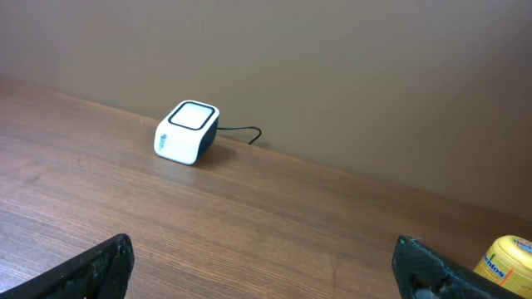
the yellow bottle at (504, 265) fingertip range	363 mm
